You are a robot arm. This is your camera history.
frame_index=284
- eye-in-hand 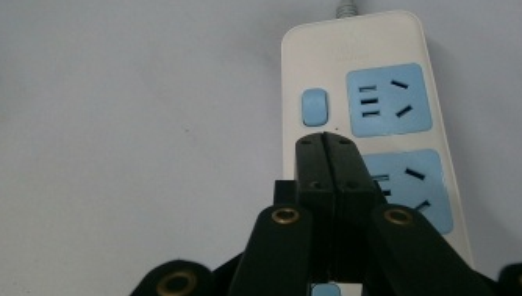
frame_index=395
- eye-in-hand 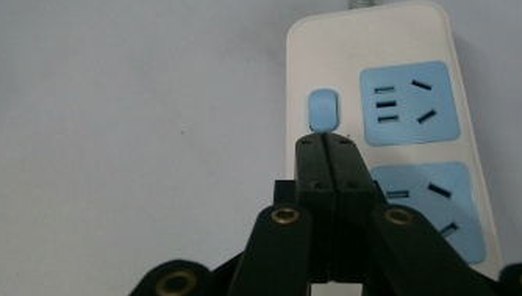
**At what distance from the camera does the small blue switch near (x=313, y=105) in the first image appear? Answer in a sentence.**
Relative to the camera, the small blue switch near (x=313, y=105) in the first image sits at a depth of 0.154 m.

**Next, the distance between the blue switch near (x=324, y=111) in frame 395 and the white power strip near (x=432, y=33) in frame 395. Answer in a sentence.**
The Euclidean distance from the blue switch near (x=324, y=111) in frame 395 to the white power strip near (x=432, y=33) in frame 395 measures 0.056 m.

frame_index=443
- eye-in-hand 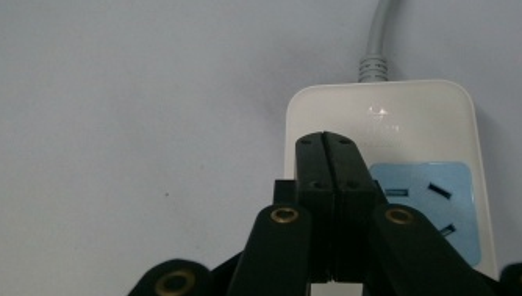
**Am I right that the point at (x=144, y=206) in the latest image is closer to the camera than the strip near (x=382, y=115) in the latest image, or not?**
no

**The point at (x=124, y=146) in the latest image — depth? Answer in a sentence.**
In camera coordinates, the point at (x=124, y=146) in the latest image has a depth of 0.186 m.

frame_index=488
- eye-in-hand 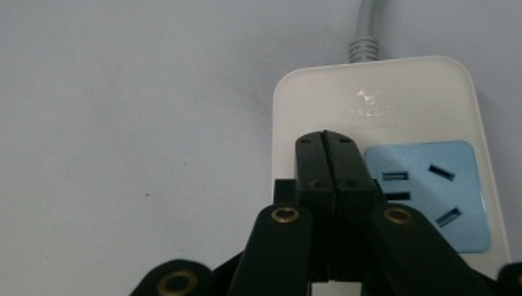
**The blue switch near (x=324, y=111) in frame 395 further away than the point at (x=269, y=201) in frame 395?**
no

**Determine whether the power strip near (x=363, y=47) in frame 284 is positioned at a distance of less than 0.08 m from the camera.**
no

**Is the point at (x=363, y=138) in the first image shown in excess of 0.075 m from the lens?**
yes

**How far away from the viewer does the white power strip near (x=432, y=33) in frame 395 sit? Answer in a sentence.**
The white power strip near (x=432, y=33) in frame 395 sits 0.133 m from the camera.

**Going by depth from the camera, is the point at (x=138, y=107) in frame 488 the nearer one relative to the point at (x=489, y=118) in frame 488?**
no

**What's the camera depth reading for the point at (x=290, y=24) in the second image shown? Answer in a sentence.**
The point at (x=290, y=24) in the second image shown is at a depth of 0.190 m.

